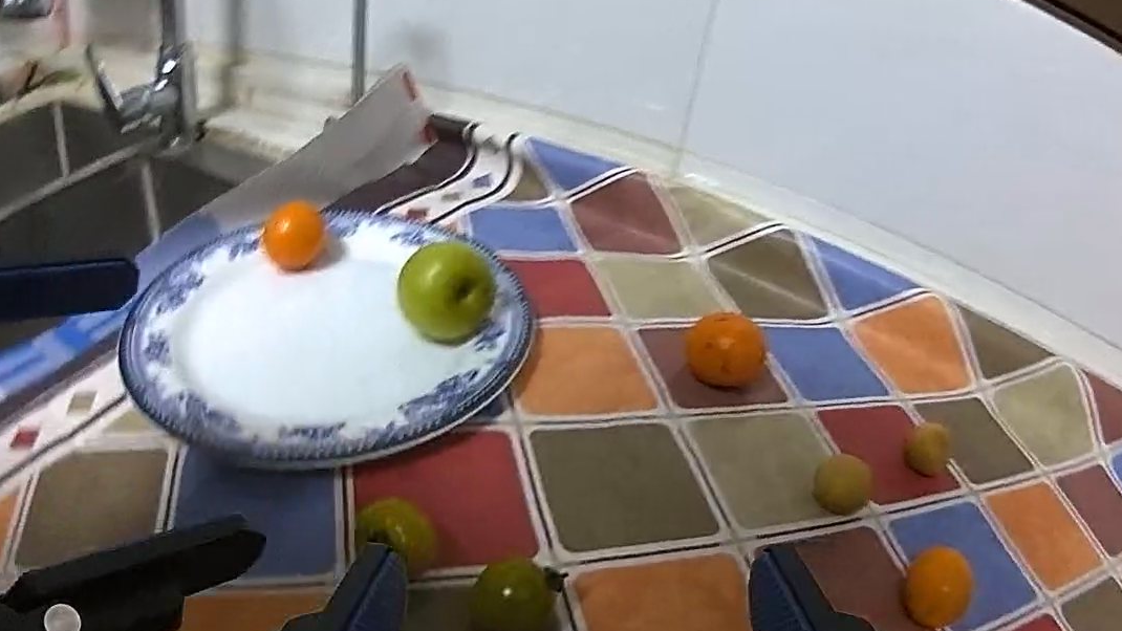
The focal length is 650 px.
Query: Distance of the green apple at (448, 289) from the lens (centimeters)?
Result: roughly 30.2 cm
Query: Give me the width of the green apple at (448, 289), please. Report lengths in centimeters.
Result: roughly 5.0 cm
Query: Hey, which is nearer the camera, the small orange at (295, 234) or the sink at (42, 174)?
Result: the small orange
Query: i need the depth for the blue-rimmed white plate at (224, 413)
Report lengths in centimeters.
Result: roughly 25.4 cm
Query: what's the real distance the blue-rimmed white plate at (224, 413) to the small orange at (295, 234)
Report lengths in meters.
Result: roughly 0.128 m
